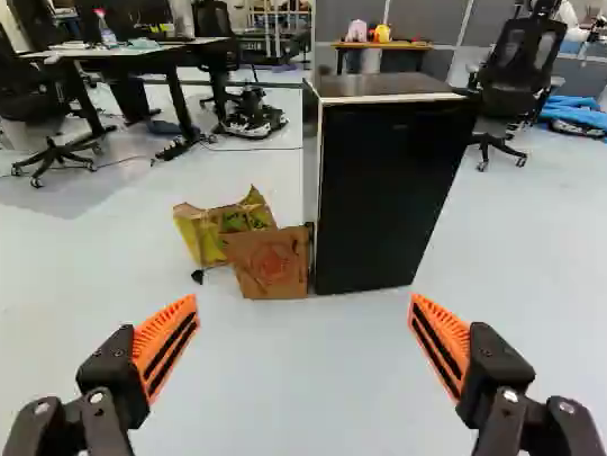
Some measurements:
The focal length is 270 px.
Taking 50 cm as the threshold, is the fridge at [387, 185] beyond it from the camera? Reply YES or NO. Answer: YES.
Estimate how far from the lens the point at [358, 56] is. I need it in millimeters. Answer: Roughly 3178 mm.
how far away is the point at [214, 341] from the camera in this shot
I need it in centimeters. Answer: It's about 98.3 cm away.
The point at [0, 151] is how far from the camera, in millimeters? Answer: Somewhere near 2464 mm.
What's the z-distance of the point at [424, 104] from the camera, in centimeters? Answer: Roughly 73.8 cm from the viewpoint.
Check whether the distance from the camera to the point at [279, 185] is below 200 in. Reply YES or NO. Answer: YES.
